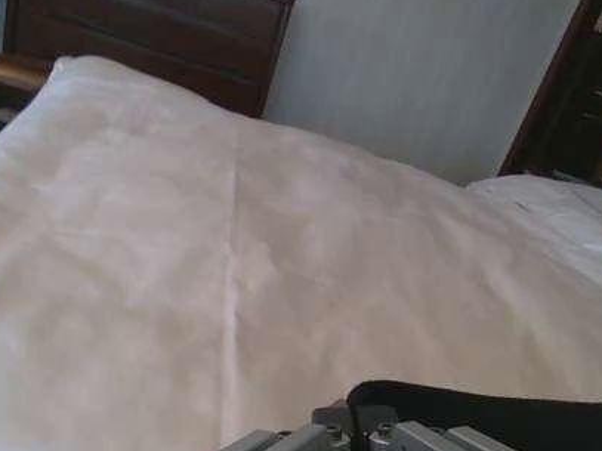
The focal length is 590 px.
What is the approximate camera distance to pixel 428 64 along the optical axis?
3.327m

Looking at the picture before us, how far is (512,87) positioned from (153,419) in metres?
3.474

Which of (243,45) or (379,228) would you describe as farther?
(243,45)

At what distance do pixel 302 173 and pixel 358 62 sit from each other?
243.6cm

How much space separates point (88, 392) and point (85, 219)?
0.279 meters

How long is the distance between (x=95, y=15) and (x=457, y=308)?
2.381m

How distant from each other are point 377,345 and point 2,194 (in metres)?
0.417

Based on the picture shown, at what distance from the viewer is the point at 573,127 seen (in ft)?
11.020

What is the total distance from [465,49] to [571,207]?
2.224 metres

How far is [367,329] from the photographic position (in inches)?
22.49

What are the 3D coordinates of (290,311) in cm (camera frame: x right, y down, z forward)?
(-1.0, 8.2, 55.0)

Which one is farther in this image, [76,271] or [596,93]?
[596,93]

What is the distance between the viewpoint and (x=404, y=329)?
1.958 ft

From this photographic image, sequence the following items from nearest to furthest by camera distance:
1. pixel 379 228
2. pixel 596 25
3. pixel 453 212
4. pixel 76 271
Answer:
pixel 76 271 < pixel 379 228 < pixel 453 212 < pixel 596 25

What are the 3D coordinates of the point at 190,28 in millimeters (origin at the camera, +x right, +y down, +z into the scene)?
(-483, -853, 2653)

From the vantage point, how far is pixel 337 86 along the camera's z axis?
10.861 feet

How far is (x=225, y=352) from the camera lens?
449 millimetres

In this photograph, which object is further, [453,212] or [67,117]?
[453,212]

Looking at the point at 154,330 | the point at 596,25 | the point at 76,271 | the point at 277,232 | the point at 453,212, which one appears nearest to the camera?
the point at 154,330

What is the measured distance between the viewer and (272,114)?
10.888 feet

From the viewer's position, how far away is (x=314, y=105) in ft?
10.932

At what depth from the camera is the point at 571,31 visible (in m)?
3.232

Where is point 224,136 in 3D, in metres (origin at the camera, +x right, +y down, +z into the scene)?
(-0.131, -0.150, 1.023)
